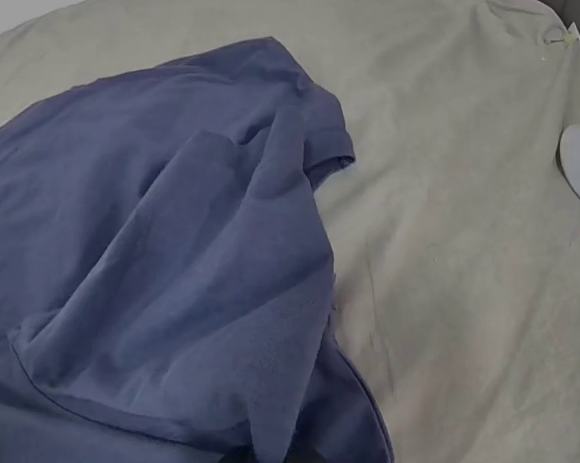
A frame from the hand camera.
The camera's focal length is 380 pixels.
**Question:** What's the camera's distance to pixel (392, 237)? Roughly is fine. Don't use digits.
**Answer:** two hundred ten millimetres

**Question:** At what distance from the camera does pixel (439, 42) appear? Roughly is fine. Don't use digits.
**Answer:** three hundred fifty-two millimetres

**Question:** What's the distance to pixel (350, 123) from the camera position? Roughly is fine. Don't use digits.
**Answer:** two hundred sixty-nine millimetres

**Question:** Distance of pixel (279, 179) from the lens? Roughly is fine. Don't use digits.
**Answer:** one hundred ninety-two millimetres

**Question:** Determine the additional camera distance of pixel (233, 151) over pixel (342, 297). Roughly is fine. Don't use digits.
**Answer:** thirty-one millimetres

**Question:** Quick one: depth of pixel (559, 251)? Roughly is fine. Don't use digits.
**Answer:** two hundred millimetres

